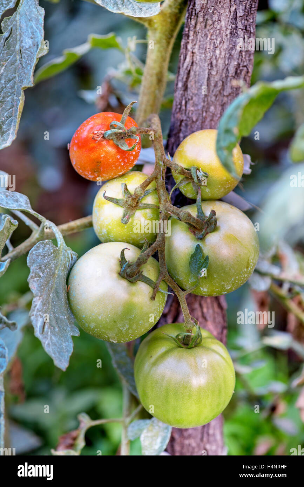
A string stretched from the red ripe tomato at (101, 149) to the powdery coated leaf at (51, 299) would measure 99 mm.
Taking its longest dimension, the powdery coated leaf at (51, 299) measures about 78 mm.
The real-world width of the red ripe tomato at (101, 149) is close to 45 mm.
The estimated width of the green tomato at (183, 377) is 66 mm.
The vector from the green tomato at (183, 377) to the green stem at (125, 423) has a length of 120 mm.
